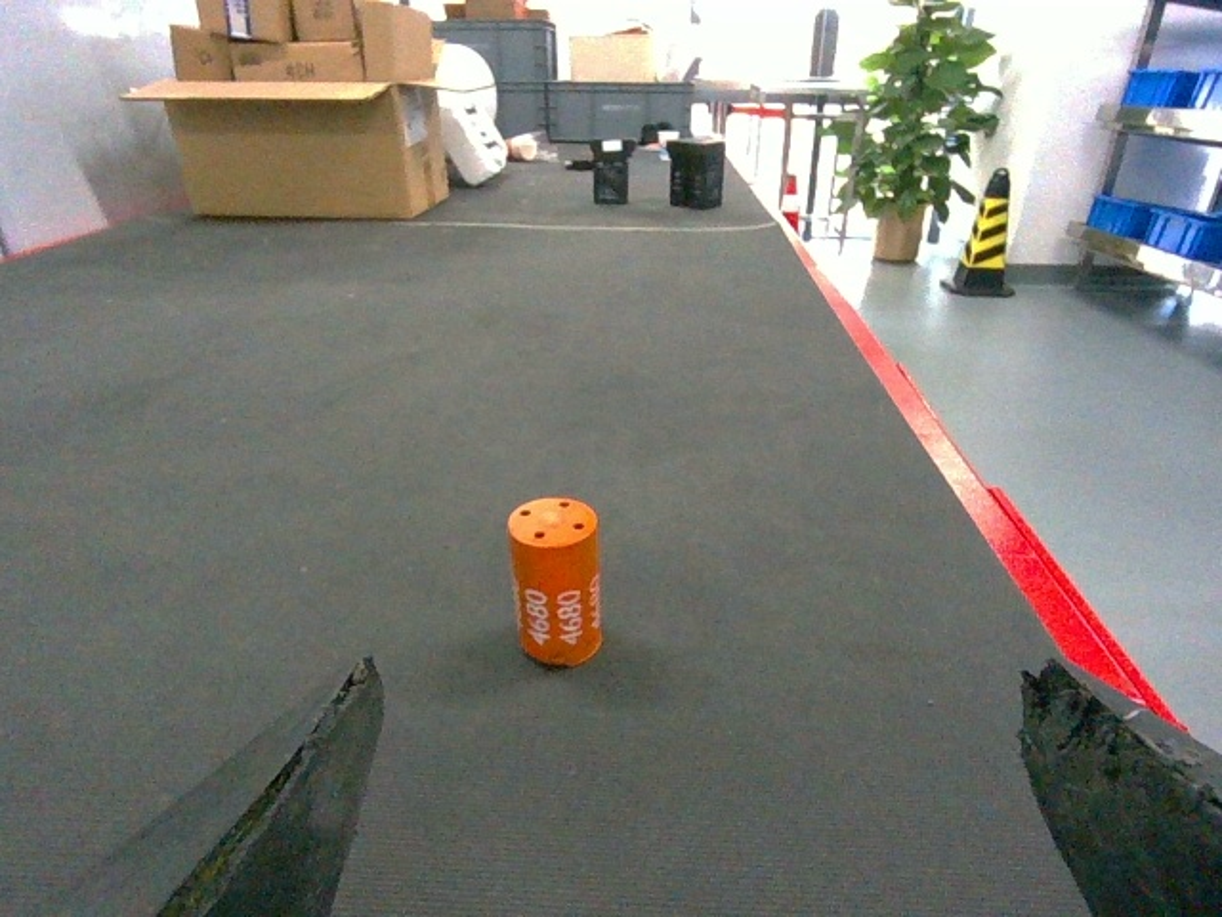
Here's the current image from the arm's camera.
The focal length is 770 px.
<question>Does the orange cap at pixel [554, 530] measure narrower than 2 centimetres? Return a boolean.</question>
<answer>False</answer>
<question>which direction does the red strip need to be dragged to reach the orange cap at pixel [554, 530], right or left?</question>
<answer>Left.</answer>
